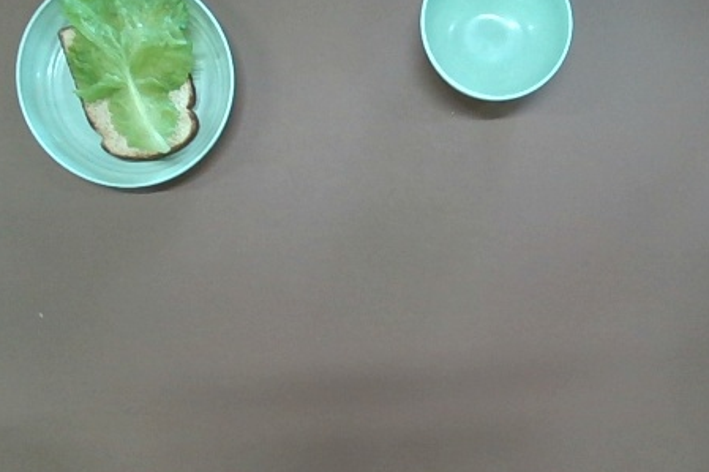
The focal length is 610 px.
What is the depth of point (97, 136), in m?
0.584
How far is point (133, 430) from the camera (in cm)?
60.7
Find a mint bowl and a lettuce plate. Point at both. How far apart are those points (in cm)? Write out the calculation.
Mint bowl: at (496, 21), depth ≈ 57.1 cm
Lettuce plate: at (125, 76), depth ≈ 56.0 cm
Offset across the image ≈ 34.8 cm
Depth offset = 57.1 − 56.0 = 1.1 cm
Straight-line distance = √(offset across the image² + depth offset²) = √(34.8² + 1.1²) = 34.8 cm
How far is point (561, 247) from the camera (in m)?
0.602
